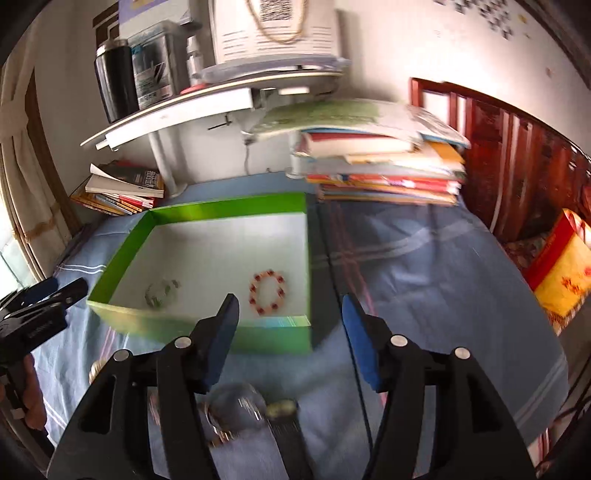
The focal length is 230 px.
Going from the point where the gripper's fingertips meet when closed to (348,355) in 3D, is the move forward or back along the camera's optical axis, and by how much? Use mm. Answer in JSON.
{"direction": "forward", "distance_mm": 78}

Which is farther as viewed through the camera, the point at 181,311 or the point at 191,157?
the point at 191,157

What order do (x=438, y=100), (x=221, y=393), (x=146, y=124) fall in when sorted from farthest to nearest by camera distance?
(x=438, y=100)
(x=146, y=124)
(x=221, y=393)

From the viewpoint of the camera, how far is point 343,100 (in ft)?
1.319

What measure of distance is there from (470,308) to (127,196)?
71.7 centimetres

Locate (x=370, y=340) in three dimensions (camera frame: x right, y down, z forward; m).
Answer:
(0.029, 0.038, 0.076)

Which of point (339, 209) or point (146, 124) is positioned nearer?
point (146, 124)

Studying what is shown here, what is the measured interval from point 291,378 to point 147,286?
256mm

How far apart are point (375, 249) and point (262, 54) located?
1.329 ft

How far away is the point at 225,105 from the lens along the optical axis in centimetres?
24.4

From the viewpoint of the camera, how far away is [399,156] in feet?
1.068

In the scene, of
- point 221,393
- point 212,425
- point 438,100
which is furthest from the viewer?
point 438,100

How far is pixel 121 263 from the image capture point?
0.883ft

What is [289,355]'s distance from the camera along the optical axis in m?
0.215

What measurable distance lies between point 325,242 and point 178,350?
0.957ft

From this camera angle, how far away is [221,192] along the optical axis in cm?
53.1

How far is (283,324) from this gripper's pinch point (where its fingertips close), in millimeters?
50

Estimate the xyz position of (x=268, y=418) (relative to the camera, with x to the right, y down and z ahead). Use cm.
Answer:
(-2.2, 16.7, 16.4)

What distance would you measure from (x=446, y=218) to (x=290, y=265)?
299 millimetres

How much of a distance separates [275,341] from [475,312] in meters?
0.251

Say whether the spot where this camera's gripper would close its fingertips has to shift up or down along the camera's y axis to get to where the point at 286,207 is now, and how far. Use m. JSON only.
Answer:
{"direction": "up", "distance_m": 0.085}

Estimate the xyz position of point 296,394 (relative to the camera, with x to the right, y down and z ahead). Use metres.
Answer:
(0.004, 0.148, 0.182)

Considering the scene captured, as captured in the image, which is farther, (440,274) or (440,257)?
(440,257)

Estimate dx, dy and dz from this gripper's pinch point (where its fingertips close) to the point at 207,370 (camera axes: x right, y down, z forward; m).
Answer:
(-0.030, 0.008, -0.065)

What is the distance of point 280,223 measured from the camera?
1.153ft

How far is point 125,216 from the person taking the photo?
480 mm

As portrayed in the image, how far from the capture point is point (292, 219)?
34.6 cm
